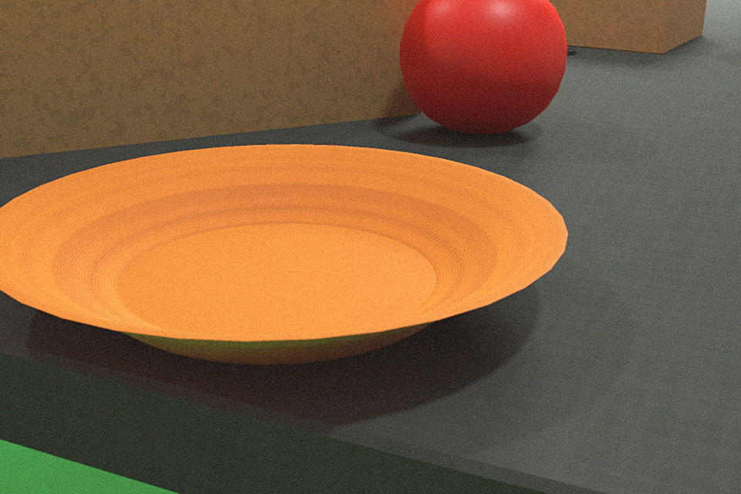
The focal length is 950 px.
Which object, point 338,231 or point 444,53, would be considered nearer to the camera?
point 338,231

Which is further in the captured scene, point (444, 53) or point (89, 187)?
point (444, 53)

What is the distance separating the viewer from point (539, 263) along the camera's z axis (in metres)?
0.236

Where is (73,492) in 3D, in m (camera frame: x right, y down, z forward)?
(-0.522, 0.431, 1.677)

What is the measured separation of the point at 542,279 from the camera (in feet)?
0.928

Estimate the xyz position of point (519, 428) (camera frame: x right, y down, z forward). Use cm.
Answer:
(3.2, 3.9, 20.5)

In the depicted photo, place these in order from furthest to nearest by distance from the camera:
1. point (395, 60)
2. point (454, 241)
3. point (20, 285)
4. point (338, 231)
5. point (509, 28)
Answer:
point (395, 60)
point (509, 28)
point (338, 231)
point (454, 241)
point (20, 285)

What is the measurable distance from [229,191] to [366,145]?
4.71 inches

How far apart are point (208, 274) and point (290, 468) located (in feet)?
0.264

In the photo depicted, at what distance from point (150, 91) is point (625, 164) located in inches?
8.29

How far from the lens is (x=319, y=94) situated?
464 mm

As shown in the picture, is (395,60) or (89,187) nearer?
(89,187)

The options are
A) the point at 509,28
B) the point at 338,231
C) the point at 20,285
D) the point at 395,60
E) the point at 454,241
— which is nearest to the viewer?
the point at 20,285

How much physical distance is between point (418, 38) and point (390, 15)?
49mm

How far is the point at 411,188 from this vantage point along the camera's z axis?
318 mm

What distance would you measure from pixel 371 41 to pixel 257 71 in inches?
2.39

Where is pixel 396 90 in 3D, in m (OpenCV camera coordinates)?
(0.013, -0.079, 0.483)

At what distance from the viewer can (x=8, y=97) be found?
0.399 meters

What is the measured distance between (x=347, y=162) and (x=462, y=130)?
0.123m

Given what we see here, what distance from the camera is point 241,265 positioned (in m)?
0.280

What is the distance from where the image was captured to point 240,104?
447 millimetres

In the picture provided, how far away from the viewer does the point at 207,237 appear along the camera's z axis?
0.303 m

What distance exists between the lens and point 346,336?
201mm
